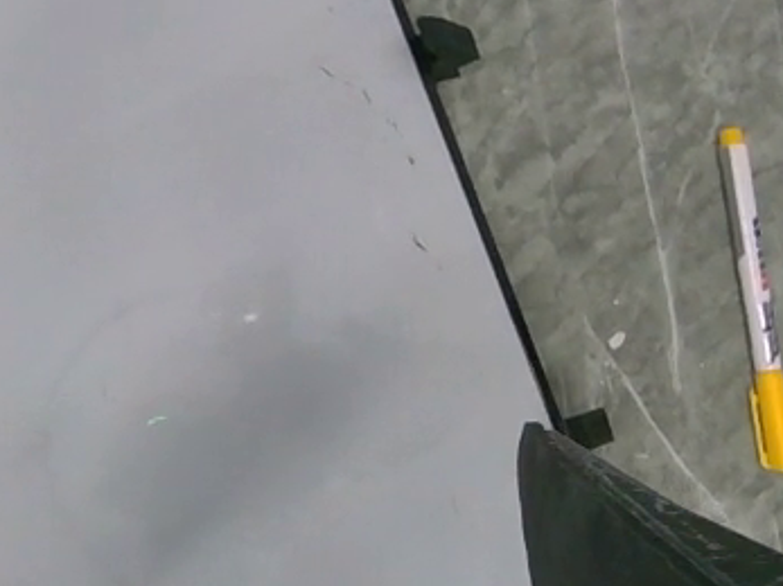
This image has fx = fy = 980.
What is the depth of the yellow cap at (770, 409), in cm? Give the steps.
Physical span: about 4.0 cm
Edges: (764, 373), (782, 473)
Apparent span = sqrt((782 - 764)^2 + (473 - 373)^2) = 102 px
Distance from the camera = focal length * physical span / apparent span = 980 * 4.0 / 102 = 38.4 cm
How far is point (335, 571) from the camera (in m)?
0.26
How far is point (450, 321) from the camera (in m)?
0.32
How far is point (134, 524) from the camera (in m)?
0.23
